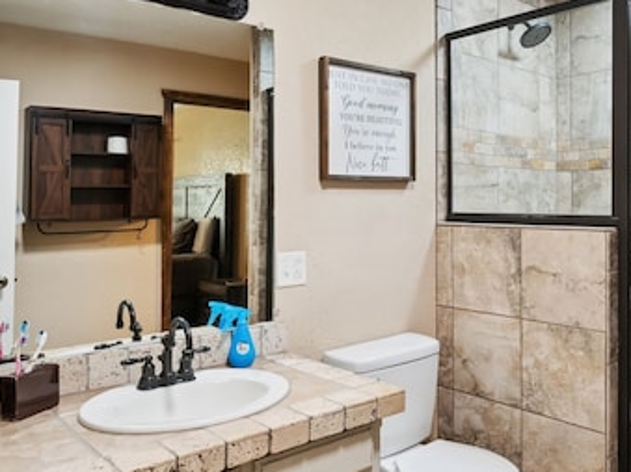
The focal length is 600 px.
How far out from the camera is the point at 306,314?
2152mm

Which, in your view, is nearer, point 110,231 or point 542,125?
point 110,231

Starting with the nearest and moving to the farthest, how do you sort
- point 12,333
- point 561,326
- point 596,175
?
point 12,333, point 561,326, point 596,175

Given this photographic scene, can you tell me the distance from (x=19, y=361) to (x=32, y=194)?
42 centimetres

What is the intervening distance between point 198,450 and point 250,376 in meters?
0.50

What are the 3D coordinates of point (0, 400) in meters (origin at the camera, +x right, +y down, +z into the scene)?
(-0.71, 0.38, 1.54)

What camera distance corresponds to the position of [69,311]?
174 cm

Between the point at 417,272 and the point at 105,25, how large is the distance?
4.73ft

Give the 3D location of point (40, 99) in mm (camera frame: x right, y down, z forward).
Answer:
(-703, -360, 1667)

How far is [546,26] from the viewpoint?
2.57 meters

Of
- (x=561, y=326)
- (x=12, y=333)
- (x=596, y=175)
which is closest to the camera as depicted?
(x=12, y=333)

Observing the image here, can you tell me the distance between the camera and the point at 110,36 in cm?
175

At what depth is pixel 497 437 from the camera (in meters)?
2.30

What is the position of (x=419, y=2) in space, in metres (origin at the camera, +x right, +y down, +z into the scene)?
(0.44, -0.98, 2.43)

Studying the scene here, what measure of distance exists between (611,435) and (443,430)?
2.46 feet

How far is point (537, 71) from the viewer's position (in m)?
2.94

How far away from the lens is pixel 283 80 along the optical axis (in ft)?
6.74

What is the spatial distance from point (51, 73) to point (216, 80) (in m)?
0.46

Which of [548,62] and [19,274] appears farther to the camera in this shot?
[548,62]

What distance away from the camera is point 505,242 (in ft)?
7.28

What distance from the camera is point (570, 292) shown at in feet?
6.56

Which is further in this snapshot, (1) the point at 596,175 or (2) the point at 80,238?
(1) the point at 596,175

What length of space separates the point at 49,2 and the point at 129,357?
38.3 inches
